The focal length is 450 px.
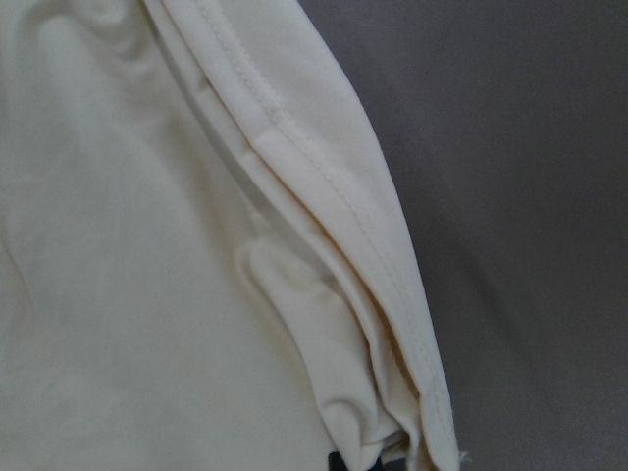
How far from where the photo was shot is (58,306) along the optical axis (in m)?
0.186

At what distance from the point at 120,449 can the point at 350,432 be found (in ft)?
0.341

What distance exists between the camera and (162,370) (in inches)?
7.22

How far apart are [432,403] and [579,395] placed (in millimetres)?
83

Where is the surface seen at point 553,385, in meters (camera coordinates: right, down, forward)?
(0.098, 0.062, 0.186)

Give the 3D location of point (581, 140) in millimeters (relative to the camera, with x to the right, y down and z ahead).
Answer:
(109, -38, 186)

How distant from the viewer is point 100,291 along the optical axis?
18.5 centimetres

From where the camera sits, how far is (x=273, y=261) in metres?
0.175

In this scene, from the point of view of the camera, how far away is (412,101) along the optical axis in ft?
0.618

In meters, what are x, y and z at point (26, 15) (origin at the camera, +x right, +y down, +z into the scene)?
(-0.119, -0.090, 0.185)

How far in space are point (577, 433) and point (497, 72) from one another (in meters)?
0.152

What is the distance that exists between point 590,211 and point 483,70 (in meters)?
0.073

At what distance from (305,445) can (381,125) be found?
131 millimetres

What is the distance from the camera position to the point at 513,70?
0.613 ft

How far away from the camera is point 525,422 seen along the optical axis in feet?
0.611

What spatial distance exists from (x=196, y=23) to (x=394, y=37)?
0.263 ft

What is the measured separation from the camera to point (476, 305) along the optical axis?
0.613ft

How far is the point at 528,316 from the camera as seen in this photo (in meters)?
0.186
